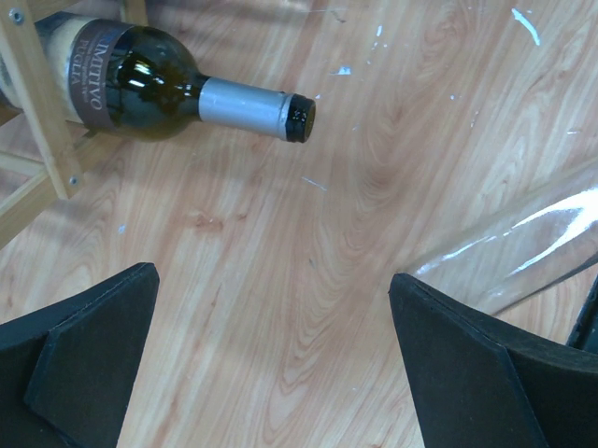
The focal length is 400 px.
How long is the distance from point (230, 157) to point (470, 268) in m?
0.21

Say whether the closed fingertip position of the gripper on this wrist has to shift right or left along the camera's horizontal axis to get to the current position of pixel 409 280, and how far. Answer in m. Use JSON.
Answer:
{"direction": "right", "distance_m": 0.047}

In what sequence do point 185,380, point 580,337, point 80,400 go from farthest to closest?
point 185,380, point 580,337, point 80,400

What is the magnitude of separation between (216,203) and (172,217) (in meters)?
0.04

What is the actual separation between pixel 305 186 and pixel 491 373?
10.09 inches

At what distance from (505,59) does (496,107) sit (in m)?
0.04

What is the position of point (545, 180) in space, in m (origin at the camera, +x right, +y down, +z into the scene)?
(0.178, -0.032, 0.303)

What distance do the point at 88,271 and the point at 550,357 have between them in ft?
1.20

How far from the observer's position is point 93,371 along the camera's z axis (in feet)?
0.32

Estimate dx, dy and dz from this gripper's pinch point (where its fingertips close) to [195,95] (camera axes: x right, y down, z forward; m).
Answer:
(-0.054, -0.100, 0.098)

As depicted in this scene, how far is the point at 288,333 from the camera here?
0.32 metres

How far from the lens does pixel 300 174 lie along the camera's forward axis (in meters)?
0.33

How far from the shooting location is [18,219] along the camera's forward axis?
0.777 ft

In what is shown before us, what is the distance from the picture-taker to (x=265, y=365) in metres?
0.33

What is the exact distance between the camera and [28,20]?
203 millimetres

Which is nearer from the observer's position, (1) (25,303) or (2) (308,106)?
(2) (308,106)

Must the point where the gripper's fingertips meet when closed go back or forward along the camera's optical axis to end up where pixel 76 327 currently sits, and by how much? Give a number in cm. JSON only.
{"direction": "back", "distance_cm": 6.1}

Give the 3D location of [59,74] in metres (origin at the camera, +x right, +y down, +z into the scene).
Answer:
(-0.147, -0.092, 0.238)

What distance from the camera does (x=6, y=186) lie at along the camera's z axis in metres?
0.37

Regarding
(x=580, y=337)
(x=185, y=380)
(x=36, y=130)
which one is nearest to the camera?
(x=36, y=130)

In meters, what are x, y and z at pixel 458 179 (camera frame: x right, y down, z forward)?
(0.120, -0.033, 0.312)

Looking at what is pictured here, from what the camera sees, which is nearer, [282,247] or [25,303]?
[282,247]

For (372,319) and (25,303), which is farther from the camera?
(25,303)

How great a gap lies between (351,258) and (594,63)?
224 mm

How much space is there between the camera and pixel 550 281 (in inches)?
11.76

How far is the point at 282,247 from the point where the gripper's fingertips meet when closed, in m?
0.18

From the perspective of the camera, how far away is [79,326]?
0.09 meters
